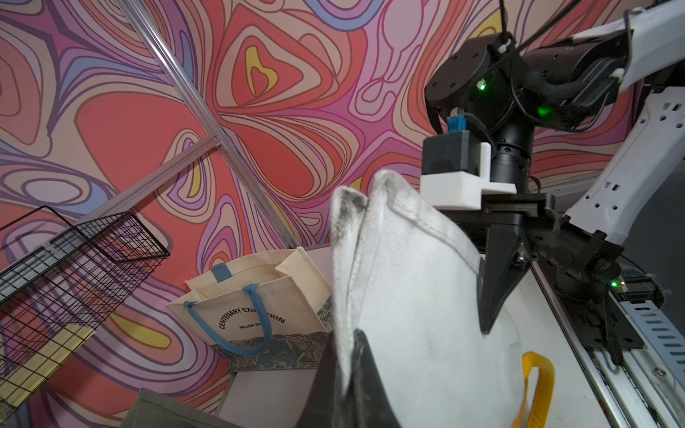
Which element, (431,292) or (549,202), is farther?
(549,202)

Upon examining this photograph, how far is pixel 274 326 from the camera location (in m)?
0.51

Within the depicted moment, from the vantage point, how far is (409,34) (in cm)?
52.2

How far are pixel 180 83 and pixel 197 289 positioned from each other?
531 millimetres

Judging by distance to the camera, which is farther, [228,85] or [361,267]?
[228,85]

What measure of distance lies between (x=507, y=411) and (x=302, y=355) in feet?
1.53

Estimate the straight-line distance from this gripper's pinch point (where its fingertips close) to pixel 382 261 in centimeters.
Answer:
3.6

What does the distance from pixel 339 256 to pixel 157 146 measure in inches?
28.06

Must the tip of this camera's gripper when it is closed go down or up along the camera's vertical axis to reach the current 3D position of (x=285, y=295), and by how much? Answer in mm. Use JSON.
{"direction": "down", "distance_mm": 101}

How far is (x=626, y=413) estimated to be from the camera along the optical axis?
0.32 metres

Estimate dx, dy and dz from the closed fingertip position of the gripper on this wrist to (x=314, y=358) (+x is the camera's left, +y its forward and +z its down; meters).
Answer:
(0.069, 0.453, 0.269)

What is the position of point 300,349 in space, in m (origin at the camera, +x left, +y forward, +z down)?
(0.099, 0.551, 0.300)

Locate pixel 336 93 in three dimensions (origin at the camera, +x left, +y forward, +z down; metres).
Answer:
(0.020, 0.619, -0.283)

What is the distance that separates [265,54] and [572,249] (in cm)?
73.1

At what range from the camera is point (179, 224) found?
0.61 meters

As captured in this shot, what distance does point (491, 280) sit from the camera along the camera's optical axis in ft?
0.60

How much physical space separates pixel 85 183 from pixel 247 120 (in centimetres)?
38.8

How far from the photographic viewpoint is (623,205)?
33.4cm

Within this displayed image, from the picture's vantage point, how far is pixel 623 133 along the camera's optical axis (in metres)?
0.56

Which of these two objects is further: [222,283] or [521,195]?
[222,283]

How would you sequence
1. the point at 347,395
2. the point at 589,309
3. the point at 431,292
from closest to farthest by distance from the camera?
1. the point at 347,395
2. the point at 431,292
3. the point at 589,309

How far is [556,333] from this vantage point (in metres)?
0.41

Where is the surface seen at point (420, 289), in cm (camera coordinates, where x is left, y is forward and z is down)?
(-4.1, 12.7, 3.9)

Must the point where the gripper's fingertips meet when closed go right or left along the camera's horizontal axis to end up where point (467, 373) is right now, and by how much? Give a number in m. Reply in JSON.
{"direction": "right", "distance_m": 0.078}

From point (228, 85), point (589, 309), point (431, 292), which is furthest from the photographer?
point (228, 85)

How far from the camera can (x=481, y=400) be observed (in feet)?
0.52

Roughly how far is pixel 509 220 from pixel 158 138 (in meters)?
0.75
